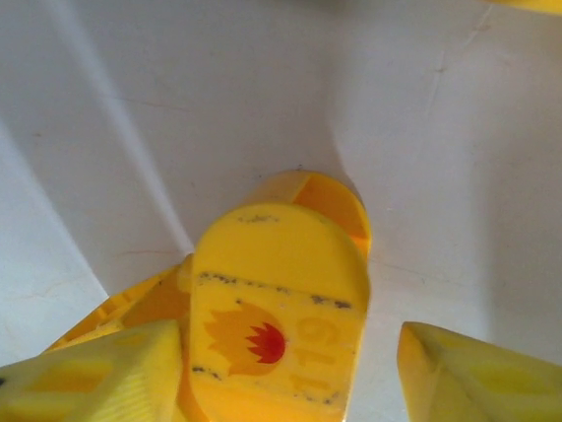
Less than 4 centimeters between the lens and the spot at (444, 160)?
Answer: nope
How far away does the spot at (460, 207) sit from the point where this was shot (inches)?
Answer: 3.9 inches
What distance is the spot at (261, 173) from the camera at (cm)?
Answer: 10.7 centimeters
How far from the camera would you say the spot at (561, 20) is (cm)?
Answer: 8.2 centimeters
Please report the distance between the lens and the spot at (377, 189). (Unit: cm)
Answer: 10.2 centimeters
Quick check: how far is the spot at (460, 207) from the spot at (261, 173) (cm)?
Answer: 5.3 centimeters
